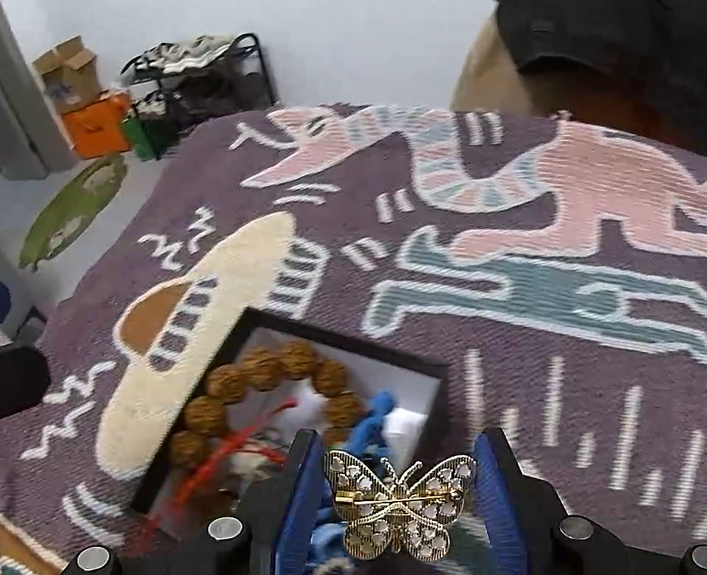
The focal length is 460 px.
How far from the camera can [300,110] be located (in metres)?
0.412

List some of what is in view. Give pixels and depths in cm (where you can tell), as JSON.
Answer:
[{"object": "butterfly brooch", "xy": [399, 505], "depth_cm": 11.1}, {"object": "black box", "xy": [433, 387]}]

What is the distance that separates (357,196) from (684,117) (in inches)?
15.65

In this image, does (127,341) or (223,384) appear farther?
(127,341)

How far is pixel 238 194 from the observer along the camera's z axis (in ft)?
1.268

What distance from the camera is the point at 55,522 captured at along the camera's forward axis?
21.3cm

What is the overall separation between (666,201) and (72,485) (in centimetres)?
47.2

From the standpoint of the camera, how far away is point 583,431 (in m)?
0.204

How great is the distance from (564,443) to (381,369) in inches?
4.01

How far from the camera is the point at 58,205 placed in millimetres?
1996

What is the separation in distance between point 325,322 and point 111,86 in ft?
7.802

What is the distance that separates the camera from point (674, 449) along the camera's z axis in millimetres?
185

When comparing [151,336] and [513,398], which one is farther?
[151,336]

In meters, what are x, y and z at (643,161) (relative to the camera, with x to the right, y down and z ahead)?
(0.223, -0.104, 0.295)

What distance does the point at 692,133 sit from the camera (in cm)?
39.5

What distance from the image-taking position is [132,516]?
0.700 ft

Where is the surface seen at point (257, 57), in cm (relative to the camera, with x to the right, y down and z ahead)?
(-39.9, -92.4, 163.7)

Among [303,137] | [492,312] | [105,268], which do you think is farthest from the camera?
[303,137]
